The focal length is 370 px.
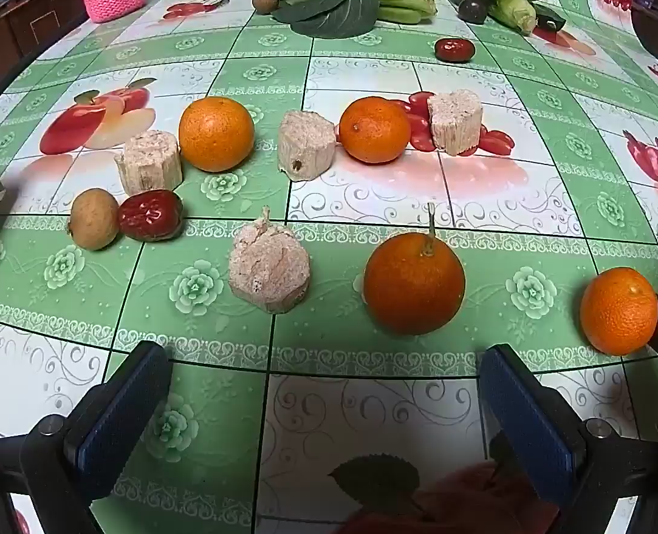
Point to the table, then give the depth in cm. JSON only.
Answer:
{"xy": [603, 142], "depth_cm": 18.6}

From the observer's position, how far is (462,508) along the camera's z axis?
88 millimetres

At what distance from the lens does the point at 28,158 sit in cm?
17.3

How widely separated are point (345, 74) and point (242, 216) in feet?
0.398

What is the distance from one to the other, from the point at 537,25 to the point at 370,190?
1.103ft

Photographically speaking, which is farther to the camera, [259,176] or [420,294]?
[259,176]

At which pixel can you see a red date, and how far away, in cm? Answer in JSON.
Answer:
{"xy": [150, 215], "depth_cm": 12.9}

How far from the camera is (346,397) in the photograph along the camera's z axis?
0.109m

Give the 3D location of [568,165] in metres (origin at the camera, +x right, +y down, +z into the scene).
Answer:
(0.132, -0.054, 0.170)

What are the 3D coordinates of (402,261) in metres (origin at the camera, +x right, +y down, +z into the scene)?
(0.021, -0.002, 0.105)

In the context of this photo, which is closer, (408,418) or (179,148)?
(408,418)

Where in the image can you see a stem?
[432, 235]

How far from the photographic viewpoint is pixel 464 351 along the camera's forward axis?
0.386ft

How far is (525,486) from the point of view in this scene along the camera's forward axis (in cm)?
9.0

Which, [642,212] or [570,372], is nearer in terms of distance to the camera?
[570,372]

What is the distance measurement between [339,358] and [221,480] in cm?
5.3

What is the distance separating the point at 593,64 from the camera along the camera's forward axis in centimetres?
25.9

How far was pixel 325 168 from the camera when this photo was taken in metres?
0.158

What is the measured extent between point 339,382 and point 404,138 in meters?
0.104

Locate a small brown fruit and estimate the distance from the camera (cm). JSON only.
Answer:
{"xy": [94, 218], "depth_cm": 12.5}

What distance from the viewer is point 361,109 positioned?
149 mm
